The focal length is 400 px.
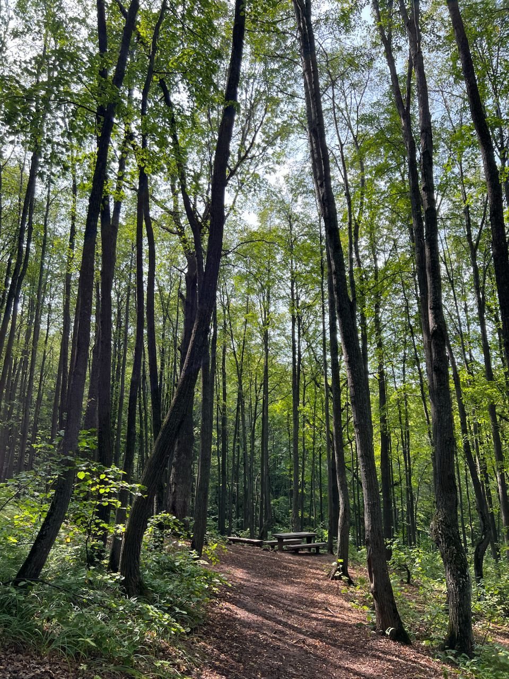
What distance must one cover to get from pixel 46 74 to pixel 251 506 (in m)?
23.1

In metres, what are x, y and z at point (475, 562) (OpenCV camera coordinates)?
(5.14, 5.17, 9.34)

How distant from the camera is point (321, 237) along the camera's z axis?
15.2 metres

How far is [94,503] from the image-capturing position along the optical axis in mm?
5473

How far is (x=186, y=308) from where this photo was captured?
10938mm

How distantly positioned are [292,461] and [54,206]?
19875 mm

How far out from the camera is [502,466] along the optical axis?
11.2 m

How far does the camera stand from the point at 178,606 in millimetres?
5305

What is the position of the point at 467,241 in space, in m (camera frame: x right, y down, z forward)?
(7.51, -3.45, 14.17)

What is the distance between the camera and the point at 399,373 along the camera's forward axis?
63.6 ft

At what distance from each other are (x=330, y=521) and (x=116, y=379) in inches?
515

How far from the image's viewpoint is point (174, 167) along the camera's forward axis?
668 cm

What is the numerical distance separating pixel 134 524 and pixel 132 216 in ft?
35.6

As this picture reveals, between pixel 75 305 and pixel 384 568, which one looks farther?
pixel 75 305

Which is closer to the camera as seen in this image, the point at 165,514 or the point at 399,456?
the point at 165,514

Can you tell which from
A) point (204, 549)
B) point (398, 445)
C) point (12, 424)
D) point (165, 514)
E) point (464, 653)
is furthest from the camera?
point (398, 445)

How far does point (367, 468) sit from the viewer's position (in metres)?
6.16

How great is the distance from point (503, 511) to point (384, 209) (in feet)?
31.8

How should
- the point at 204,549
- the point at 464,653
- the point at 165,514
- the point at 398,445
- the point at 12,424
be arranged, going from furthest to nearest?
1. the point at 398,445
2. the point at 12,424
3. the point at 204,549
4. the point at 165,514
5. the point at 464,653

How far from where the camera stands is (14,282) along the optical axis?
11297 millimetres

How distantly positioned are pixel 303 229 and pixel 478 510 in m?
12.1

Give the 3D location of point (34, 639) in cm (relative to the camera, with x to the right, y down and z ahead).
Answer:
(-177, 241, 322)
